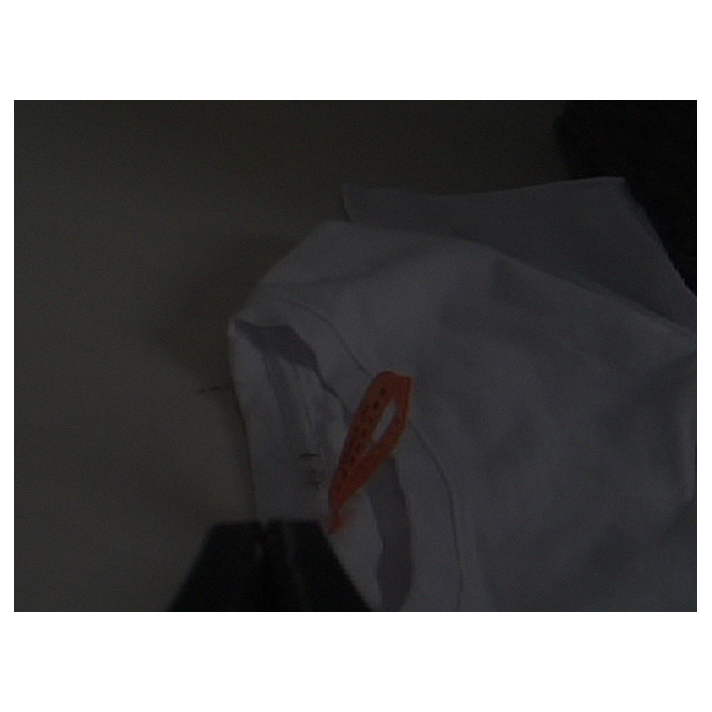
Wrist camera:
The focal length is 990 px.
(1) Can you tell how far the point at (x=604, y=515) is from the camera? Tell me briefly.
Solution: Looks like 14.1 inches.
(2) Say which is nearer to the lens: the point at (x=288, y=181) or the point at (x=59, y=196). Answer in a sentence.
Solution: That's the point at (x=59, y=196).
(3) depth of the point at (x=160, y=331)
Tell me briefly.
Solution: Approximately 15.3 inches.
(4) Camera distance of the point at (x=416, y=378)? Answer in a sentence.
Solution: It's roughly 15.3 inches from the lens.
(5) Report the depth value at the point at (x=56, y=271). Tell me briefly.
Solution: 15.7 inches from the camera.
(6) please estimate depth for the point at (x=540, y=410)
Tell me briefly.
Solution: 15.1 inches.
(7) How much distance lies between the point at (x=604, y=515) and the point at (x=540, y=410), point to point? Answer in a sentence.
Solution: I'd say 1.8 inches.
